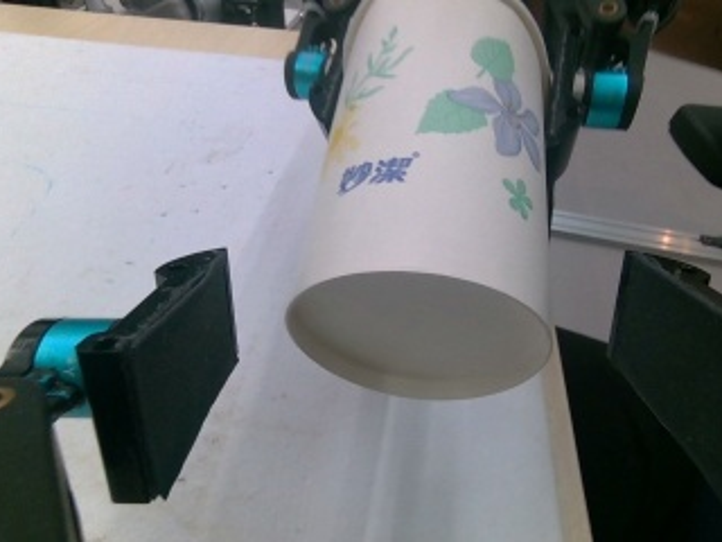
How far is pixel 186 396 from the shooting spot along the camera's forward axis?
0.083 m

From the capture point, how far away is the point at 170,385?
0.078m

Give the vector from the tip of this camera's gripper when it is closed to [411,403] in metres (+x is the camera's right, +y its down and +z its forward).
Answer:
(0.010, 0.053, 0.111)

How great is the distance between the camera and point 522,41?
0.123 m

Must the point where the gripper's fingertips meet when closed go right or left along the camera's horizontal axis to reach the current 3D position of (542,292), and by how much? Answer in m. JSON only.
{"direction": "right", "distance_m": 0.021}

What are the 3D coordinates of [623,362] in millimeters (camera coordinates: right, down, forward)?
(52, 18, 95)

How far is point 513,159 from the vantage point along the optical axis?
0.100m

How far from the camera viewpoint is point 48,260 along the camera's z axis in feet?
0.911

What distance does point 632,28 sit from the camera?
5.43 inches

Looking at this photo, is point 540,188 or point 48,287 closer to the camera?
point 540,188

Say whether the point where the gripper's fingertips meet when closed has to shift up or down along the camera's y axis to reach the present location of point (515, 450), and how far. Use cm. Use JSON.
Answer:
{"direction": "down", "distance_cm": 7.1}

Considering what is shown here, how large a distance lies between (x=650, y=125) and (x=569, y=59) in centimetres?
159.5

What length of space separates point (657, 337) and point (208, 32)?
21.40 inches

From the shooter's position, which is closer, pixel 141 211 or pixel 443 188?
pixel 443 188

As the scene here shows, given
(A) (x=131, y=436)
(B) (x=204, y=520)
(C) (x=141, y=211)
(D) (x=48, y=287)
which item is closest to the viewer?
(A) (x=131, y=436)

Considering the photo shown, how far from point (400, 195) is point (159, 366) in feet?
0.165

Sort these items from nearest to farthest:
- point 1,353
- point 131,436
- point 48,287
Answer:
point 131,436 < point 1,353 < point 48,287

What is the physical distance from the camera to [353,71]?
0.409ft

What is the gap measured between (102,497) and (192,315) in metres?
0.152

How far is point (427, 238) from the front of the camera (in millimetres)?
87

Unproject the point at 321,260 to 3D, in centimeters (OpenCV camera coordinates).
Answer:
(-0.8, -0.2, 9.5)

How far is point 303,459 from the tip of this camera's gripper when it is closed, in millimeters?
123

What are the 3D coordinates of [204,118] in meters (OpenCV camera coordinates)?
(-0.122, -0.118, 0.385)

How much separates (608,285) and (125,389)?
1.148 meters

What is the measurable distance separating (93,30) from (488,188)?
55.8 cm

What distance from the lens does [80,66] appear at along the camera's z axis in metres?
0.439

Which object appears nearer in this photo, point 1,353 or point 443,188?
point 443,188
